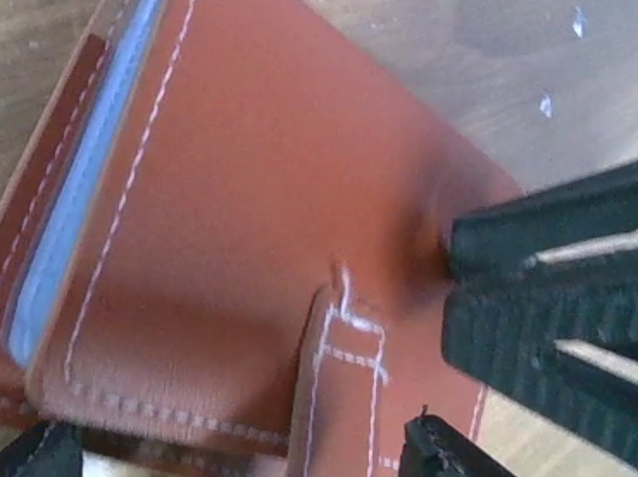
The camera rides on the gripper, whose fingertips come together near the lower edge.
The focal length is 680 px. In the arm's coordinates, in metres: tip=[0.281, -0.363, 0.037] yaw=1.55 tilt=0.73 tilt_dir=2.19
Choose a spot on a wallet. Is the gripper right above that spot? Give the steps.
Wallet: pixel (207, 279)
Going straight down, the gripper lands at: (227, 454)
Gap right in the picture ≈ -0.004 m
Gap up in the picture ≈ 0.026 m
Picture right, in the arm's axes = (cos(yaw), sin(yaw)) = (cos(1.55), sin(1.55)) = (0.021, 1.000)
Picture up, in the arm's axes = (-sin(yaw), cos(yaw)) = (-1.000, 0.021)
Move = gap right × picture right + gap up × picture up = -0.004 × (0.021, 1.000) + 0.026 × (-1.000, 0.021) = (-0.026, -0.003) m
New position = tip + move = (0.281, -0.363) + (-0.026, -0.003) = (0.255, -0.366) m
Length of the move = √((-0.026)² + (-0.003)²) = 0.026 m
Lined up (within 0.02 m)? 0.026 ≥ 0.02, so no
